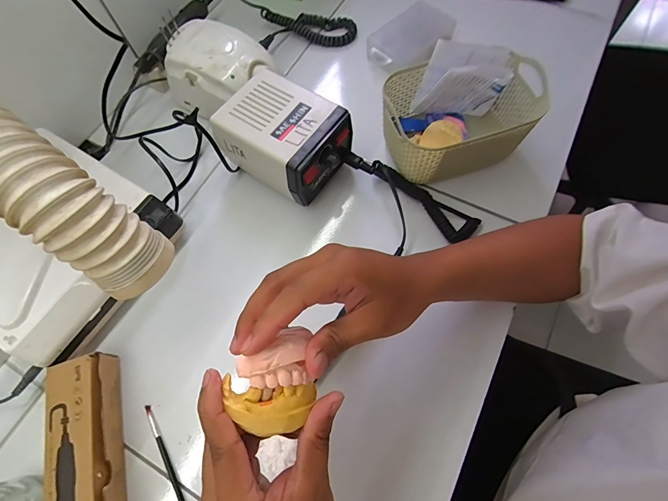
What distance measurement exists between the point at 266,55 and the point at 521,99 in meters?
0.323

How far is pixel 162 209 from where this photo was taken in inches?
14.69

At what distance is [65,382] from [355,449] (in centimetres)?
28.3

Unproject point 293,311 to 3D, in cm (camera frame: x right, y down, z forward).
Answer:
(-2.5, 3.7, 21.0)

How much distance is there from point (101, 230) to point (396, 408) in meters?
0.316

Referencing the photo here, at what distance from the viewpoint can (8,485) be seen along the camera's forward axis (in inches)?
11.53

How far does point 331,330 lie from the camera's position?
0.229 metres

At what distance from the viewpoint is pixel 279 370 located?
0.214 metres

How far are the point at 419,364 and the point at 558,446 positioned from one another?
15.5 centimetres

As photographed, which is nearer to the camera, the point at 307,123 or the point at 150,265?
the point at 150,265

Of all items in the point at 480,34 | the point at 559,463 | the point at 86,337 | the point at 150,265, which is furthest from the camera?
the point at 480,34

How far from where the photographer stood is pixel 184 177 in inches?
17.79

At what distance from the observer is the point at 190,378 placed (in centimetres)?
37.6

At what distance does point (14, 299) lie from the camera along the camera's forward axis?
326 millimetres

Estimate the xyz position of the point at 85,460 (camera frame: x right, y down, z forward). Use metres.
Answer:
(-0.217, 0.183, 0.303)

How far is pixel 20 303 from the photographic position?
325mm

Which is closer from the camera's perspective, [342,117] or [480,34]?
[342,117]

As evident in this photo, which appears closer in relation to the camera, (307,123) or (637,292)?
(637,292)

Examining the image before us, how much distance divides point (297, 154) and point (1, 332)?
321mm

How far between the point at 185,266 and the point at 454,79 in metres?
0.373

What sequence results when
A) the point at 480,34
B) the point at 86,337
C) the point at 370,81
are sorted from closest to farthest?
the point at 86,337 < the point at 370,81 < the point at 480,34

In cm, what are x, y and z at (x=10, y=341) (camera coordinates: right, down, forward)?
(-29.5, 8.3, 31.6)

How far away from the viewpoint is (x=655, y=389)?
0.911 ft
